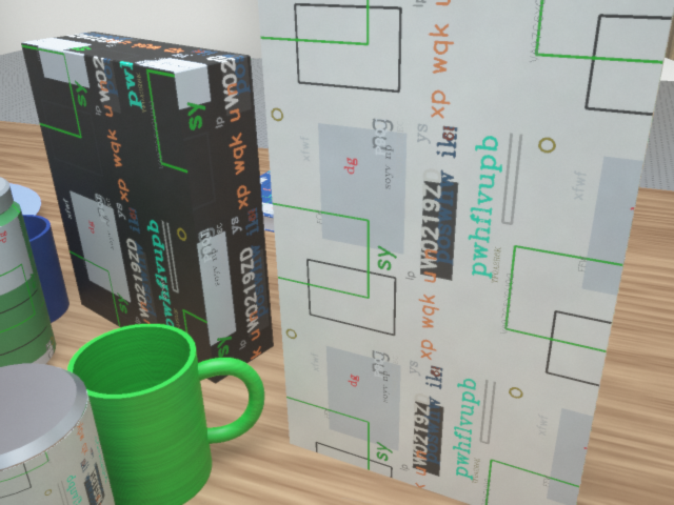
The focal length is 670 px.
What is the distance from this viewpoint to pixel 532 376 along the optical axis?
328 mm

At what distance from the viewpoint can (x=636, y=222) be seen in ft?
2.357

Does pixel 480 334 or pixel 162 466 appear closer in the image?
pixel 480 334

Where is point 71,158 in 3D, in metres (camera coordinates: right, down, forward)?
(-0.201, -0.071, 0.503)

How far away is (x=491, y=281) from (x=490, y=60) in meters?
0.102

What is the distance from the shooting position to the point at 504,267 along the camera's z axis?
1.015 ft

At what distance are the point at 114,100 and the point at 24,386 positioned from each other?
203mm

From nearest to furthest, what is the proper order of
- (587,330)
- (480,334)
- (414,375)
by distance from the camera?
(587,330)
(480,334)
(414,375)

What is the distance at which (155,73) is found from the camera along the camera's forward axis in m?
0.396

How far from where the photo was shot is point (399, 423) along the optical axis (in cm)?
38.0

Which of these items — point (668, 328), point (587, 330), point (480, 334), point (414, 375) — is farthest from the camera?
point (668, 328)

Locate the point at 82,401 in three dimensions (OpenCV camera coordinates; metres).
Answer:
(-0.117, 0.069, 0.307)

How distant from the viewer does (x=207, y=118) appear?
1.352 feet

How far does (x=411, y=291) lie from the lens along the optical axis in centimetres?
33.8

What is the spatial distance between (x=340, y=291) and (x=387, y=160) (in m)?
0.082

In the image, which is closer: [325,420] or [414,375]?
[414,375]

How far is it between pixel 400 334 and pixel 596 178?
0.427 feet

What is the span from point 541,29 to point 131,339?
0.286 m

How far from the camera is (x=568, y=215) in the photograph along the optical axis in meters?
0.286

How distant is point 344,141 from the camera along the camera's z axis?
0.318m

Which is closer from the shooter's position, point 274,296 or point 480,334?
point 480,334

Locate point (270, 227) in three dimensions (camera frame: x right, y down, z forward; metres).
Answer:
(-0.072, -0.027, 0.719)

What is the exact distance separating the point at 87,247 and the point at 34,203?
10.93 inches
